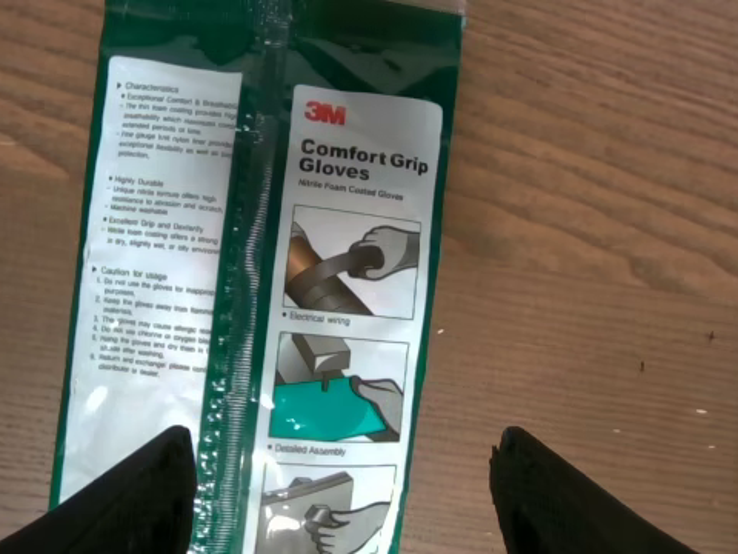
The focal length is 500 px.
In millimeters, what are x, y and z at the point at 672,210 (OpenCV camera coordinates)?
(140, -31, 237)

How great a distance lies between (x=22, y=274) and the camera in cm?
18.2

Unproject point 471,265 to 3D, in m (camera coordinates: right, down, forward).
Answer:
(0.044, -0.005, 0.218)

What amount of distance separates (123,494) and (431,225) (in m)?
0.155

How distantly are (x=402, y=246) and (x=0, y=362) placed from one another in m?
0.159

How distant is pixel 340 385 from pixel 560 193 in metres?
0.129

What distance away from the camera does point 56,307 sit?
18.4cm

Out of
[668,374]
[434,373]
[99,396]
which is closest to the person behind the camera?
[99,396]

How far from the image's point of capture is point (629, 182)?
23.3cm

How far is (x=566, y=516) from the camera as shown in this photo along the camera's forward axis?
0.223ft

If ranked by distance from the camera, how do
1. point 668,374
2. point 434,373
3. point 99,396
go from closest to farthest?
1. point 99,396
2. point 434,373
3. point 668,374

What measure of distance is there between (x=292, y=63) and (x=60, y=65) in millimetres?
89

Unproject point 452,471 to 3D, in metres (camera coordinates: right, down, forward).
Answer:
(0.036, 0.084, 0.217)

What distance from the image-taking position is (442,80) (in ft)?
0.668

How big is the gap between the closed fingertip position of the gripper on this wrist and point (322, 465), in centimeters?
9.7

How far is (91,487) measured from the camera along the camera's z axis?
0.219ft

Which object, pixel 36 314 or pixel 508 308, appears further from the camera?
pixel 508 308

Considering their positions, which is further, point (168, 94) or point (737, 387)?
point (737, 387)

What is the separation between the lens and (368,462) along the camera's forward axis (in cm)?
19.0

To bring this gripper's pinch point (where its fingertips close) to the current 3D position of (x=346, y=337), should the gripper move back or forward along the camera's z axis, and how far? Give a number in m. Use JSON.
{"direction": "forward", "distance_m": 0.094}

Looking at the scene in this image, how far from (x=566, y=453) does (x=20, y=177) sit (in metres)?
0.254

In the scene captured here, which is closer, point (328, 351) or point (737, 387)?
point (328, 351)

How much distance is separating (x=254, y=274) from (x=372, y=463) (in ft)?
0.277

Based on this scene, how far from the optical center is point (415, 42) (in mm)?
202

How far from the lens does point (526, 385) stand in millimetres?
223

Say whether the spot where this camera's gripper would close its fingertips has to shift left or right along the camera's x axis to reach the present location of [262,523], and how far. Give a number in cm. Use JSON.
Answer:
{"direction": "left", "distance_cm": 3.3}

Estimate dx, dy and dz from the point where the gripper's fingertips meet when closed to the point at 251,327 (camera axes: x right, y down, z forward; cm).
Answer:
(-3.7, -1.6, 8.5)
